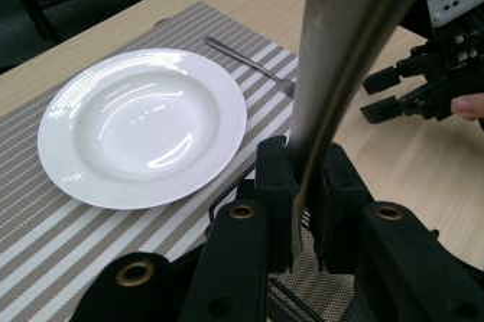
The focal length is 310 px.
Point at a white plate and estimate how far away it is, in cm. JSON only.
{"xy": [142, 127], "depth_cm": 35.3}
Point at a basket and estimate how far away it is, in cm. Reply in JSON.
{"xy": [288, 301], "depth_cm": 27.0}
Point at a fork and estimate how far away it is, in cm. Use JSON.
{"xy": [250, 64], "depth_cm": 42.6}
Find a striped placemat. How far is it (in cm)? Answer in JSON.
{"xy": [31, 220], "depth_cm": 29.6}
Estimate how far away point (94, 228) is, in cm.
29.6
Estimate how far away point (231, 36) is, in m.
0.461
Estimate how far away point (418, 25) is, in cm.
55.4
